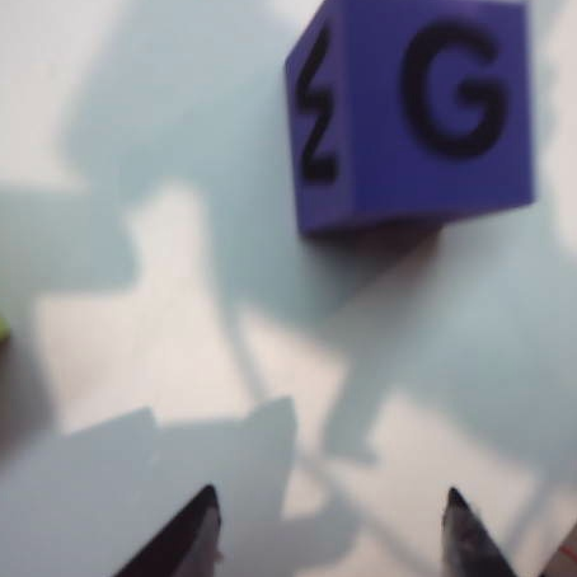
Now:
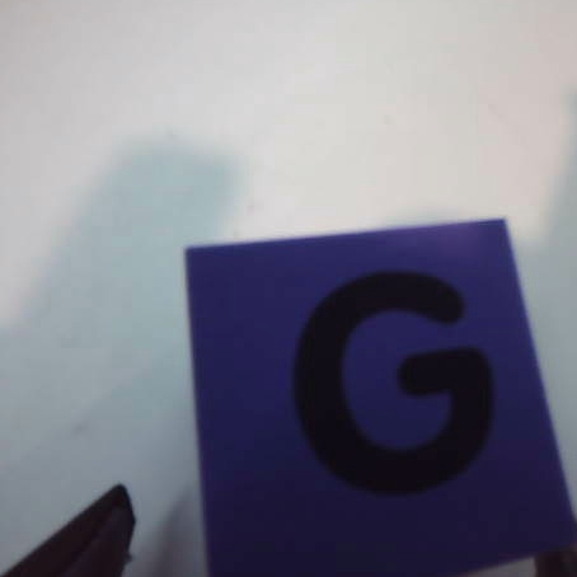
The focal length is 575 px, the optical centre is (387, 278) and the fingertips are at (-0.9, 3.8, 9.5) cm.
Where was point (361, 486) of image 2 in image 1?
[432, 149]
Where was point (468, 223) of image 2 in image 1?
[502, 4]
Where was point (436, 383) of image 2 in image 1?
[478, 97]
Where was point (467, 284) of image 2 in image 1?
[499, 41]
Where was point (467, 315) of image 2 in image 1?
[497, 61]
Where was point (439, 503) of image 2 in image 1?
[470, 168]
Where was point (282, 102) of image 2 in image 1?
out of view
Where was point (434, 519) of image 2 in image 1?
[466, 176]
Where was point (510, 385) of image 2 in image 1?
[517, 108]
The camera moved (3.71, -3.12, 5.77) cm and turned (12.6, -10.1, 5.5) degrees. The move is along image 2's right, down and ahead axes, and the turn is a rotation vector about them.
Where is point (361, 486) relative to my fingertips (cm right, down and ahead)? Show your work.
In image 1: (432, 149)
Lens distortion: small
With the camera's turn undone = (432, 149) rotated by (-12.6, 10.1, -5.5) degrees = (528, 267)
Shift in y = 267 − 486 = -219 px
Pixels from centre = 267 − 278 = -11 px
Depth = (focal length × move down − pixels from centre × move ahead) / shift = (575 × (-3.12) − (-11) × 5.77) / (-219) = (-1794 − (-63.47)) / (-219) = -1730.53 / (-219) = 7.9 cm
Right of the camera = (x − centre x) × depth / focal length = (361 − 387) × 7.9 / 575 = -0.4 cm
Down from the camera = (y − centre y) × depth / focal length = (486 − 278) × 7.9 / 575 = 2.9 cm
Offset = (right, down, depth) − fingertips = (-0.4, 2.9, 7.9) − (-0.9, 3.8, 9.5) = (0.5, -0.9, -1.6) cm
If I closed now, would that point be between the fingertips? maybe
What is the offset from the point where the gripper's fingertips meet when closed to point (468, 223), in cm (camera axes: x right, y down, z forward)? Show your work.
In image 1: (502, 4)
Lens distortion: small
With the camera's turn undone = (502, 4) rotated by (-12.6, 10.1, -5.5) degrees = (578, 124)
Shift in x = 578 − 468 = 110 px
Pixels from centre = 578 − 387 = 191 px
Depth = (focal length × move right − pixels from centre × move ahead) / shift = (575 × 3.71 − 191 × 5.77) / 110 = (2133.25 − 1102.07) / 110 = 1031.18 / 110 = 9.4 cm
Right of the camera = (x − centre x) × depth / focal length = (468 − 387) × 9.4 / 575 = 1.3 cm
Down from the camera = (y − centre y) × depth / focal length = (223 − 278) × 9.4 / 575 = -0.9 cm
Offset = (right, down, depth) − fingertips = (1.3, -0.9, 9.4) − (-0.9, 3.8, 9.5) = (2.2, -4.7, -0.1) cm
If I closed now, would that point be between the fingertips? no
